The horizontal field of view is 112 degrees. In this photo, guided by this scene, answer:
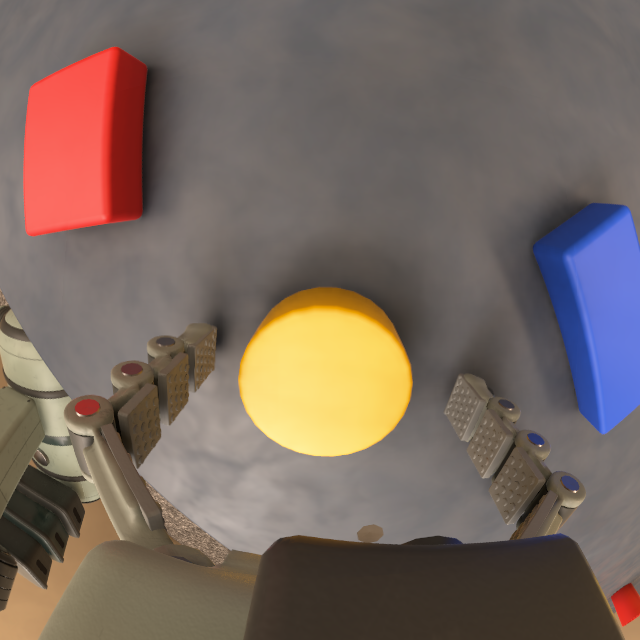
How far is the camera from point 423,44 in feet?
0.341

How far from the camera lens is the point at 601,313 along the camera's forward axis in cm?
10.9

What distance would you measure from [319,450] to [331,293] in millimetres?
68

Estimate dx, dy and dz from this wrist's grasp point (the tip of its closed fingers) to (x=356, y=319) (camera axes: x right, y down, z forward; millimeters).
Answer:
(4, -24, -32)

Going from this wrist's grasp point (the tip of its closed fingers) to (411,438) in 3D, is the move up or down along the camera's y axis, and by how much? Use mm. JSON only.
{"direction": "down", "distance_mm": 41}

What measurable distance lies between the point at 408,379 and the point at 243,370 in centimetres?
6.4

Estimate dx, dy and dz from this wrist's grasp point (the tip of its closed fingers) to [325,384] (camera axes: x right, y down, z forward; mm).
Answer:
(-7, 1, -23)

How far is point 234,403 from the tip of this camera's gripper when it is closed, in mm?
60

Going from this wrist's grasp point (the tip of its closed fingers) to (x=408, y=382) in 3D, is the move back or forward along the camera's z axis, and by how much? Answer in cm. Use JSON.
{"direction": "back", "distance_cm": 2.5}

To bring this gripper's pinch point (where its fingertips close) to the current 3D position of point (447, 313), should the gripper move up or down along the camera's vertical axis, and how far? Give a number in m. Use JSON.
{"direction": "up", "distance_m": 0.027}

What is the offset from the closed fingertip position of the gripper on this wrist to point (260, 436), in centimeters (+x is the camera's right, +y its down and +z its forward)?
(-4.2, 4.0, 2.4)

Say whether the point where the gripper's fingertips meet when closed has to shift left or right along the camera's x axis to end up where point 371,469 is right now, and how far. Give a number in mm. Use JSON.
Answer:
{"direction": "right", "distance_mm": 21}

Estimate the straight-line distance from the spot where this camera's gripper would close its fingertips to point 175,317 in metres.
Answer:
0.084

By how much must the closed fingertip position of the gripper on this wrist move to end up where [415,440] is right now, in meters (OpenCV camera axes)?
(0.044, 0.042, 0.020)

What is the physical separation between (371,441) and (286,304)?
6.8 centimetres

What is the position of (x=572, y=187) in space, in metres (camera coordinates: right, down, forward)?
(0.125, -0.065, 0.119)

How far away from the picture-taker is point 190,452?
179mm

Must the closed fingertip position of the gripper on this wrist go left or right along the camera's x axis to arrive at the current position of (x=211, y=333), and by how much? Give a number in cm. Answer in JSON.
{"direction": "left", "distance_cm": 5.6}

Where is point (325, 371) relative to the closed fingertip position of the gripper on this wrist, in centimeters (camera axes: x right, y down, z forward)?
(-0.7, -0.5, -2.5)

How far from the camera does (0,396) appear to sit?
1.470ft
